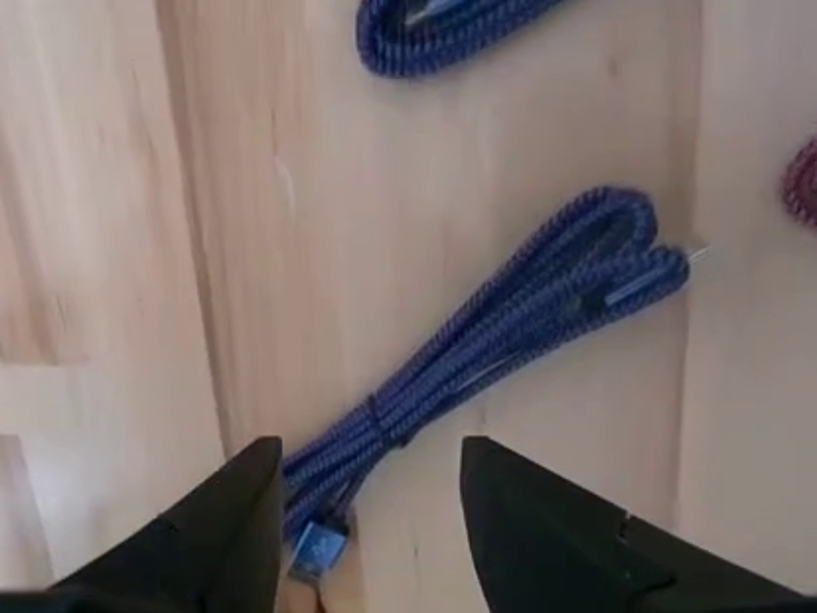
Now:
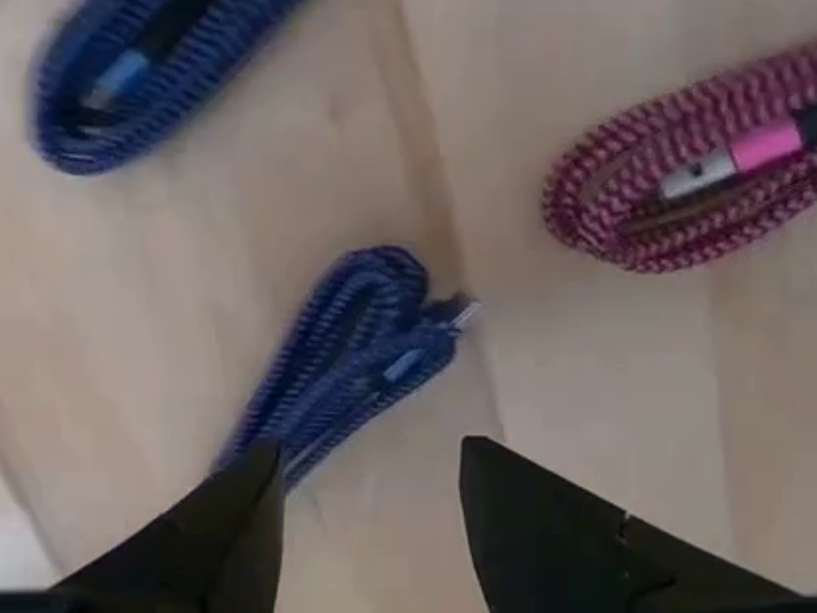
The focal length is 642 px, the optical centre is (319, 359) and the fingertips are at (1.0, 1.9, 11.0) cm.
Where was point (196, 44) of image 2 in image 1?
out of view
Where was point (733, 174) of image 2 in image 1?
out of view
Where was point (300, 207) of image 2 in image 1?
[559, 144]
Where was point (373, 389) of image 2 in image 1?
[587, 311]
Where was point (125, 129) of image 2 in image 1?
[433, 44]
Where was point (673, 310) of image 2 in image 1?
out of view
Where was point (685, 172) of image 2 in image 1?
out of view
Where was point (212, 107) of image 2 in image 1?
[505, 43]
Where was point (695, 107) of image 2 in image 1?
out of view
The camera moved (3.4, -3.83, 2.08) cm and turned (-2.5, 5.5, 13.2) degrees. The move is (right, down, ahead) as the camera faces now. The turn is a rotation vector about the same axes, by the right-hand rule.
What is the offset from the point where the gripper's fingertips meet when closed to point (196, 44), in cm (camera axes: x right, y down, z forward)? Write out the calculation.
Same point in image 1: out of view, so can't triangulate
Depth by eye ≈ 12.1 cm
Right of the camera = (x - centre x) * depth / focal length = (196 - 319) * 12.1 / 642 = -2.3 cm
Down from the camera = (y - centre y) * depth / focal length = (44 - 359) * 12.1 / 642 = -5.9 cm
From the fingertips = (right, down, depth) - fingertips = (-2.3, -5.9, 12.1) - (1.0, 1.9, 11.0) = (-3.3, -7.8, 1.1) cm
Would the fingertips close on that exact spot? no
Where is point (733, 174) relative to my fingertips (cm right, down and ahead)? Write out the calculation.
Same point in image 1: out of view, so can't triangulate
Depth by eye ≈ 11.6 cm
Right of the camera = (x - centre x) * depth / focal length = (733 - 319) * 11.6 / 642 = 7.5 cm
Down from the camera = (y - centre y) * depth / focal length = (174 - 359) * 11.6 / 642 = -3.3 cm
From the fingertips = (right, down, depth) - fingertips = (7.5, -3.3, 11.6) - (1.0, 1.9, 11.0) = (6.5, -5.2, 0.6) cm
Would the fingertips close on that exact spot? no
